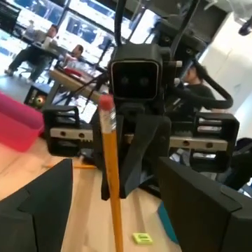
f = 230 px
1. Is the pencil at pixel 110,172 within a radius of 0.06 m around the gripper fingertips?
Yes.
